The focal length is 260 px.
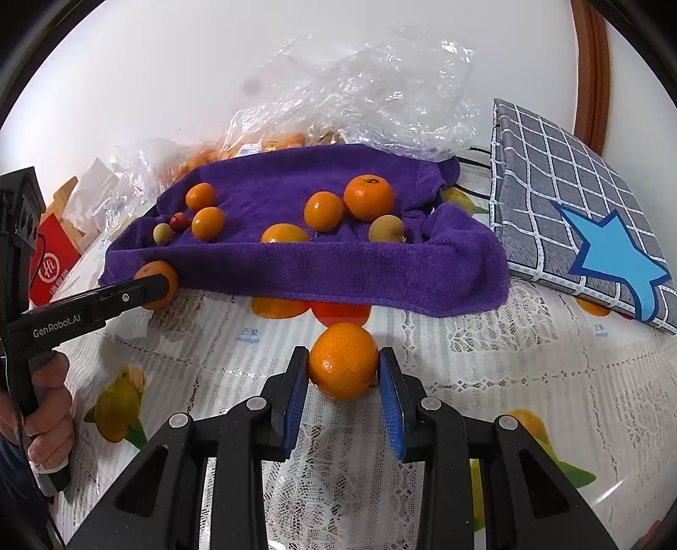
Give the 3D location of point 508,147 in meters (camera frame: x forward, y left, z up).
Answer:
(0.213, -0.181, 0.155)

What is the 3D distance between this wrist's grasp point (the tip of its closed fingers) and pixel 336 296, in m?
0.047

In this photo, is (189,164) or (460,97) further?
(189,164)

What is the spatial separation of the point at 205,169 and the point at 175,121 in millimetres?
291

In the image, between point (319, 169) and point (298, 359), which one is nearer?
point (298, 359)

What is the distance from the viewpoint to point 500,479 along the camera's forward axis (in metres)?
0.046

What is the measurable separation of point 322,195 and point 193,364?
0.514 feet

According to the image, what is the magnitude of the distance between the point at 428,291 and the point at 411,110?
257mm

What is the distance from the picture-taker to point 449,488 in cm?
4.3

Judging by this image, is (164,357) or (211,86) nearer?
(164,357)

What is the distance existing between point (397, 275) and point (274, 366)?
0.284ft

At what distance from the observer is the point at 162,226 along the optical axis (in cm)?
23.2

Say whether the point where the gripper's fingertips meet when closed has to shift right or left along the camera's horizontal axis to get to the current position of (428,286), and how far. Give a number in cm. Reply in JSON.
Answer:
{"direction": "right", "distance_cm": 4.7}

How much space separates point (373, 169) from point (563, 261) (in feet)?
0.727

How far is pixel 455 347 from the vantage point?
0.134 metres

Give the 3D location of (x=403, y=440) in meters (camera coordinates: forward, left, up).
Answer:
(0.067, -0.018, -0.045)

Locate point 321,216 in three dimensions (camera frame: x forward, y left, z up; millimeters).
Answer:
(198, 17, 56)

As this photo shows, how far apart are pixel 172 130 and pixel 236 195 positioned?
0.397 meters

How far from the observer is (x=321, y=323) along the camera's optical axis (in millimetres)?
158

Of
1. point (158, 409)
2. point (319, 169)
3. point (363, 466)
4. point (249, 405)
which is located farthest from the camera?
point (319, 169)

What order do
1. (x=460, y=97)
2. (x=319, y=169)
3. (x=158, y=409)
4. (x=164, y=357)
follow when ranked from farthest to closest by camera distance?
(x=319, y=169) → (x=460, y=97) → (x=164, y=357) → (x=158, y=409)

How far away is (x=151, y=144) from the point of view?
0.307m

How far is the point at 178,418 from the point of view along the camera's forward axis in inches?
2.51

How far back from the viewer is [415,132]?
26.6 centimetres

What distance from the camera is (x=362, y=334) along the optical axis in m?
0.117

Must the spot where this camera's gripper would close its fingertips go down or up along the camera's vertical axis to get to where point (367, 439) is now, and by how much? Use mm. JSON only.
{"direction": "down", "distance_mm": 34}

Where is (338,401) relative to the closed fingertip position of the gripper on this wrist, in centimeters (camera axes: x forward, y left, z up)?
(-0.7, 0.3, -2.0)
